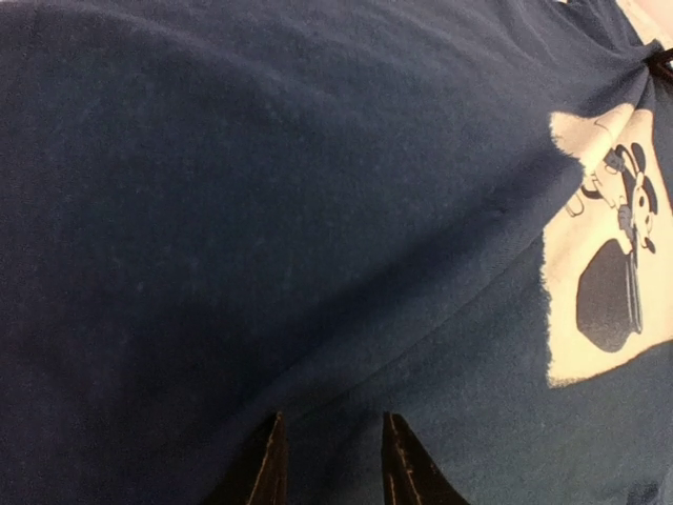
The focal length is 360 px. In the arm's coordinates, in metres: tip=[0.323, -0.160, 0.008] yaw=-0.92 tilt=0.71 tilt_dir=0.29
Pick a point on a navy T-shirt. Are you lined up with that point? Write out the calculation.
Navy T-shirt: at (330, 213)
Going straight down, the gripper lands at: (331, 426)
Gap right in the picture: about -0.001 m
Gap up in the picture: about 0.065 m
Picture right, in the arm's axes = (cos(yaw), sin(yaw)) = (cos(-0.92), sin(-0.92)) = (0.606, -0.796)
Picture up, in the arm's axes = (-sin(yaw), cos(yaw)) = (0.796, 0.606)
Move = gap right * picture right + gap up * picture up = -0.001 * (0.606, -0.796) + 0.065 * (0.796, 0.606) = (0.051, 0.040) m
Target = tip + move = (0.323, -0.160) + (0.051, 0.040) = (0.374, -0.120) m
Length of the move = sqrt(0.051^2 + 0.040^2) = 0.065 m
Lined up (within 0.02 m)? 0.065 >= 0.02, so no
